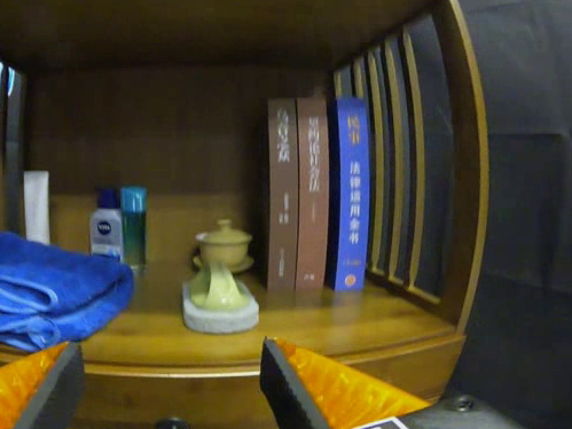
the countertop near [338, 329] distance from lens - 35.7 cm
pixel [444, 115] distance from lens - 94.0 cm
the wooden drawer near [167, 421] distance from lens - 25.8 cm
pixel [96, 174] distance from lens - 54.5 cm
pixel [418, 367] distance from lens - 30.9 cm
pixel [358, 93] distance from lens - 54.4 cm
